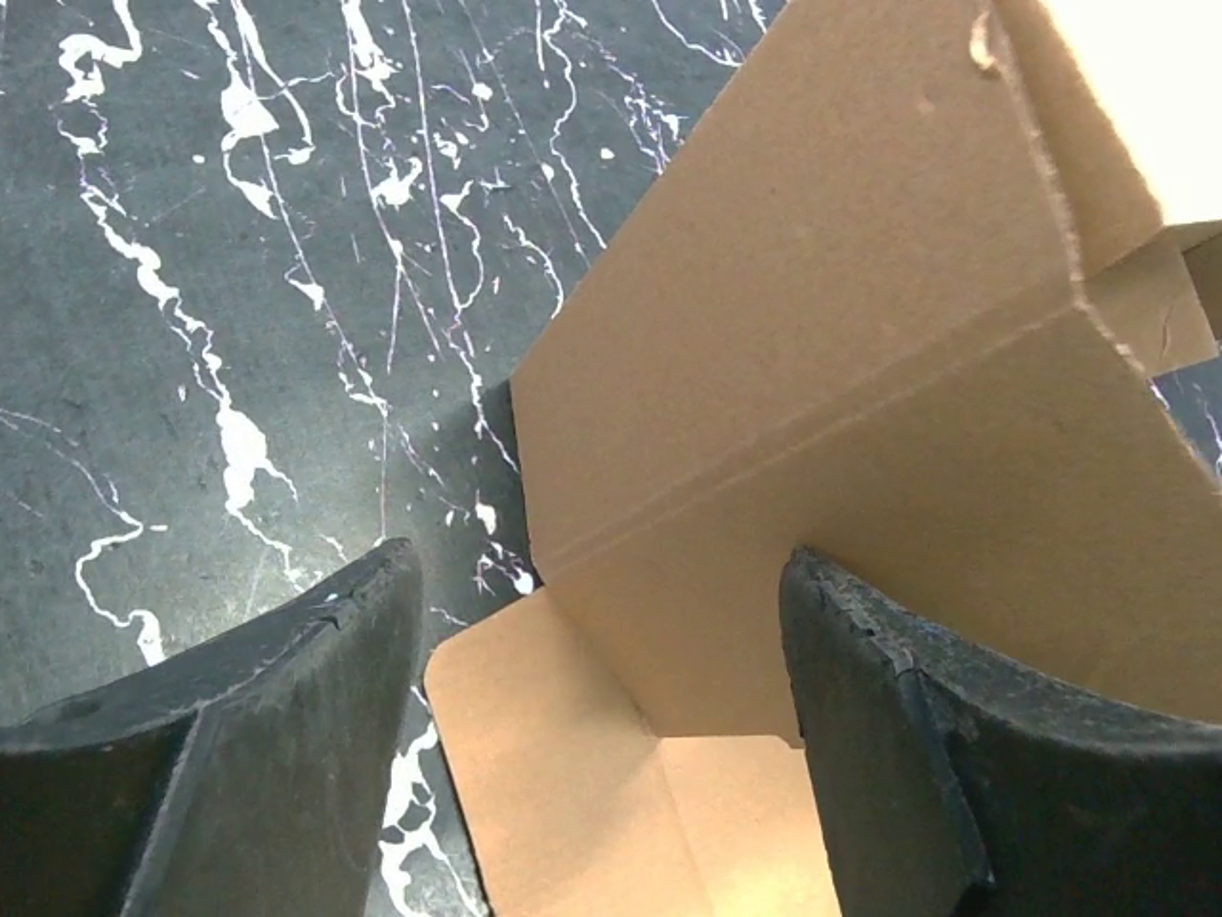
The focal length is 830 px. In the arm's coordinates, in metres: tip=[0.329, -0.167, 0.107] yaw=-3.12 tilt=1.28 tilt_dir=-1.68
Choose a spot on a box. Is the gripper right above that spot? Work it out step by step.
Box: pixel (831, 371)
Where the gripper would land: (467, 640)
Gap right in the picture ≈ 0.018 m
Gap up in the picture ≈ 0.022 m
Picture right, in the arm's axes = (cos(yaw), sin(yaw)) = (cos(-3.12), sin(-3.12)) = (-1.000, -0.022)
Picture up, in the arm's axes = (-sin(yaw), cos(yaw)) = (0.022, -1.000)
Move = gap right × picture right + gap up × picture up = 0.018 × (-1.000, -0.022) + 0.022 × (0.022, -1.000) = (-0.018, -0.022) m
Goal = tip + move = (0.329, -0.167) + (-0.018, -0.022) = (0.311, -0.189) m
Length of the move = √((-0.018)² + (-0.022)²) = 0.028 m
Lined up (within 0.02 m)? 0.028 ≥ 0.02, so no
